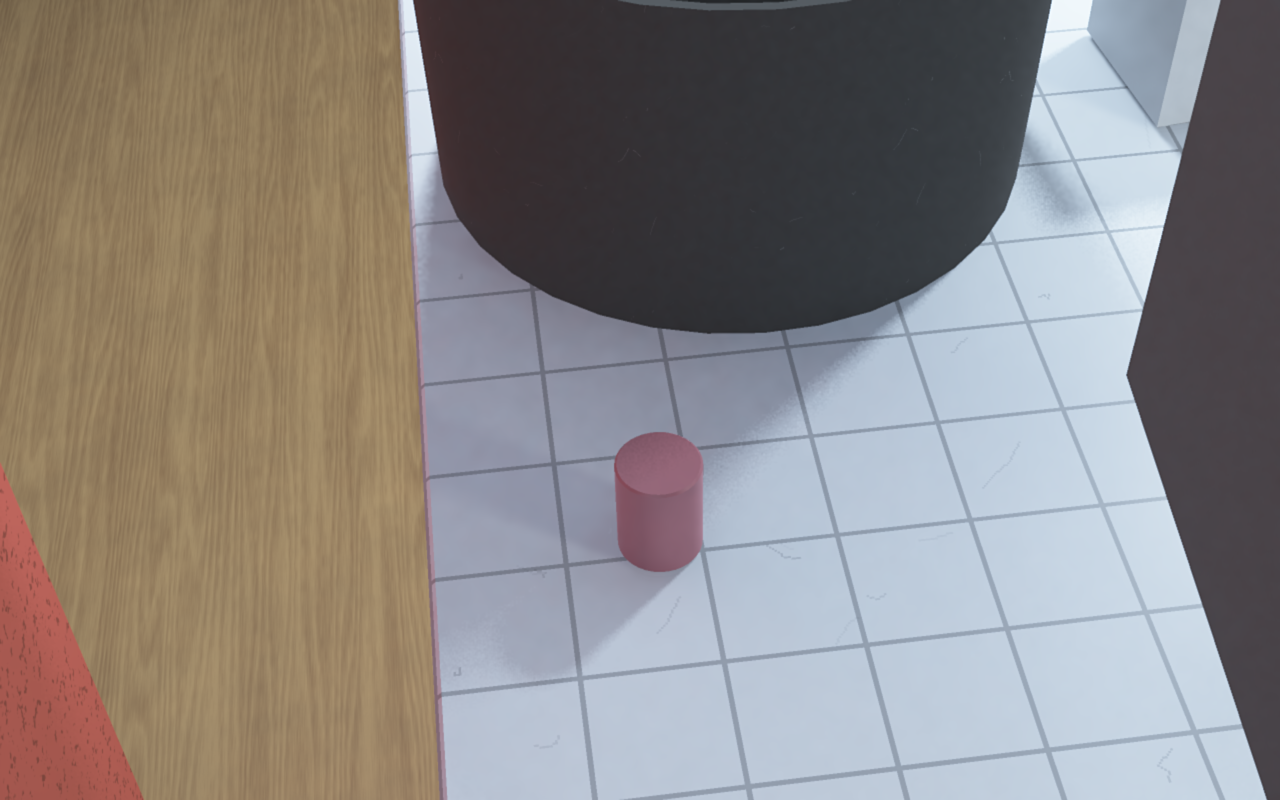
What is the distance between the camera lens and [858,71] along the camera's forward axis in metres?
0.457

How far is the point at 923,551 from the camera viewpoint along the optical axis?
0.463 meters

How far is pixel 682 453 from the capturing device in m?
0.447

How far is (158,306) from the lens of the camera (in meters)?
1.595

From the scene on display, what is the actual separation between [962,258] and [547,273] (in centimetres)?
12.9

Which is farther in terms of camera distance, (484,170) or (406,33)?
(406,33)

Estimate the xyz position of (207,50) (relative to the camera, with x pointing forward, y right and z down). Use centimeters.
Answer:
(187.6, -46.4, -37.5)

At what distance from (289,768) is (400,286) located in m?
0.513

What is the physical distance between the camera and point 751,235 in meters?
0.493

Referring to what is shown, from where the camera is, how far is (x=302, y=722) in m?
1.278

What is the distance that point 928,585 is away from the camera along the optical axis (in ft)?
1.492

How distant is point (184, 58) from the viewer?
1867 millimetres

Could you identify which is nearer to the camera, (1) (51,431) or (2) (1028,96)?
(2) (1028,96)

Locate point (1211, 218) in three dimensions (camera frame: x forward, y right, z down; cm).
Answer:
(33.8, 11.0, -3.5)

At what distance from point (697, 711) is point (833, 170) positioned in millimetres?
153

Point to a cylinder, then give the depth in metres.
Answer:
(659, 501), 0.439 metres

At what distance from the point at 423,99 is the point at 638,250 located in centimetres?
14.2

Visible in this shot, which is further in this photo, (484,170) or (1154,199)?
(1154,199)
